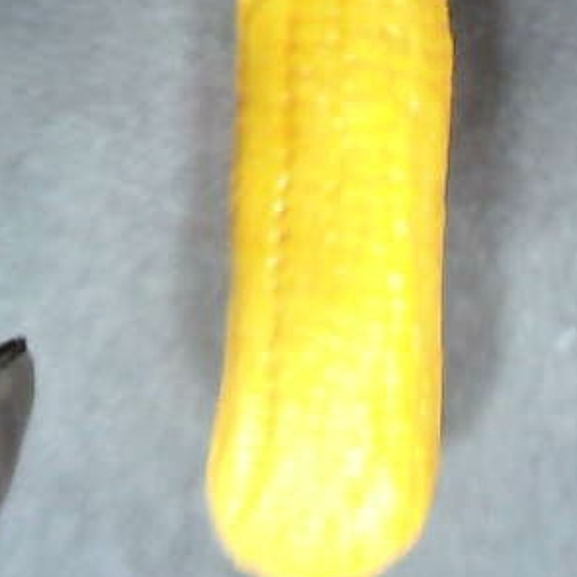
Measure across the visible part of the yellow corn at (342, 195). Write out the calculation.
True size: about 3.5 cm
Opposite edges: (233, 189), (442, 202)
Apparent size = sqrt((442 - 233)^2 + (202 - 189)^2) = 209 px
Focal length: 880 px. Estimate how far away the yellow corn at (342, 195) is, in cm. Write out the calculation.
Depth = focal length * true size / apparent size = 880 * 3.5 / 209 = 14.7 cm
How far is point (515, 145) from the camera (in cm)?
17.0
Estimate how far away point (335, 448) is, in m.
0.139
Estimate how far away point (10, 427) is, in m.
0.119
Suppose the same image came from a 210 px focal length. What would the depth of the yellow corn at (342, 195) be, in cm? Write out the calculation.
Depth = focal length * true size / apparent size = 210 * 3.5 / 209 = 3.5 cm
